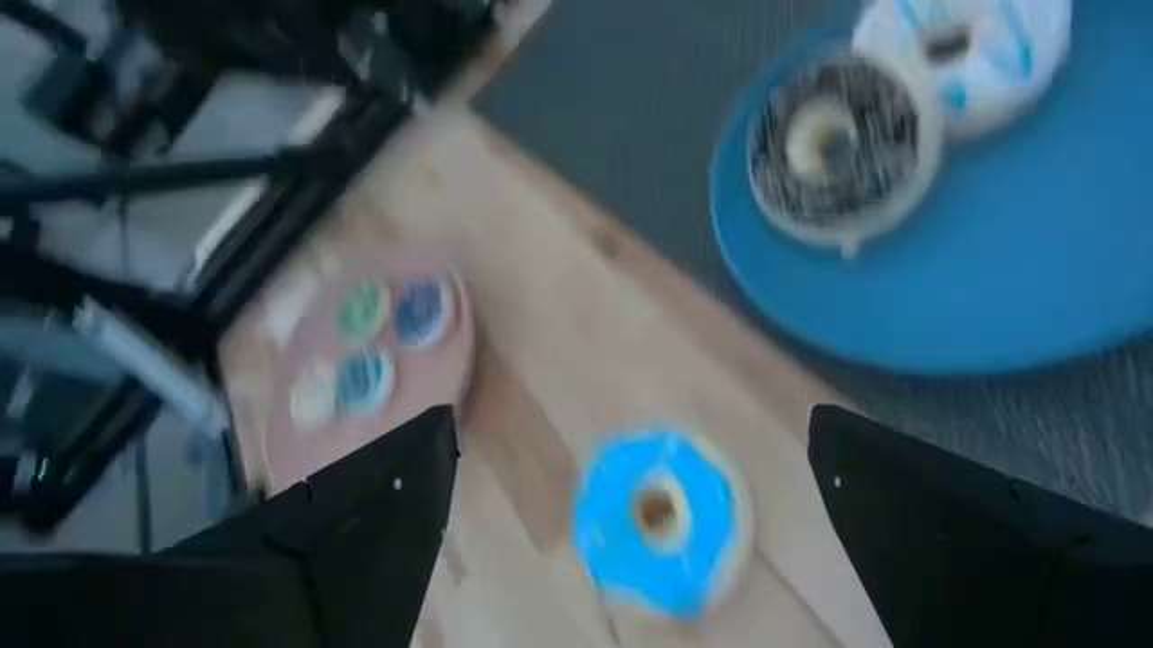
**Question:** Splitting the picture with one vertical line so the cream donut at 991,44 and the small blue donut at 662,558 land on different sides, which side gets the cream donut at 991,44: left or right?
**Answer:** Right

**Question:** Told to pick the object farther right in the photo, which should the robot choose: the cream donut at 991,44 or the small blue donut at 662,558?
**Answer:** The cream donut

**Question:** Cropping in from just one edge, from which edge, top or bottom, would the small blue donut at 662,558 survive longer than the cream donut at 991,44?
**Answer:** Top

